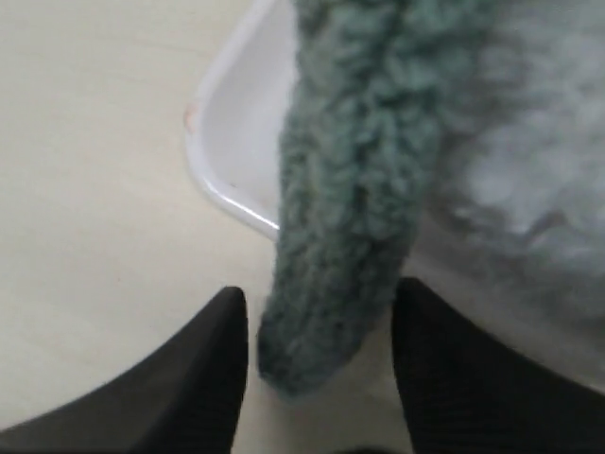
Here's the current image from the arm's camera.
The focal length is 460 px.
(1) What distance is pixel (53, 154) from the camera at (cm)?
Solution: 17.6 cm
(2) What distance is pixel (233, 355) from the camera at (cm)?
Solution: 10.3 cm
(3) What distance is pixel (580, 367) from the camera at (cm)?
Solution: 12.8 cm
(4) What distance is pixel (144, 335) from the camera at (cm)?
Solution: 15.3 cm
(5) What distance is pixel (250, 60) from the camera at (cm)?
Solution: 17.0 cm
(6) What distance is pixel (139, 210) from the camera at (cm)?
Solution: 16.4 cm
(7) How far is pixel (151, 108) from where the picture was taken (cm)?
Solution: 17.3 cm
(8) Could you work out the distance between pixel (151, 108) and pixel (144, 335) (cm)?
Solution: 8.1 cm
